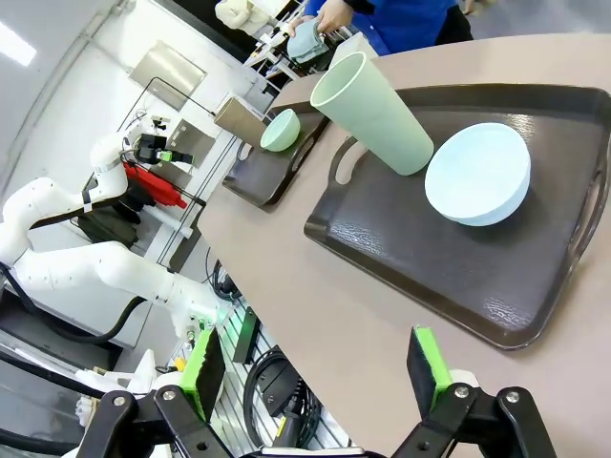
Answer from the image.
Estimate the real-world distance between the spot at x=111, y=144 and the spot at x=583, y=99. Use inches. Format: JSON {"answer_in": 41.8}
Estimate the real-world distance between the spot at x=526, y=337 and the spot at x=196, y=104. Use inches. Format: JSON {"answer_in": 177.8}
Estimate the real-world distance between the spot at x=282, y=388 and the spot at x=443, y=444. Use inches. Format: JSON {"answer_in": 24.4}
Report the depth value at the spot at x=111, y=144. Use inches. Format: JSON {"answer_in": 34.2}
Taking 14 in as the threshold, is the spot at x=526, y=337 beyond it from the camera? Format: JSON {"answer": false}
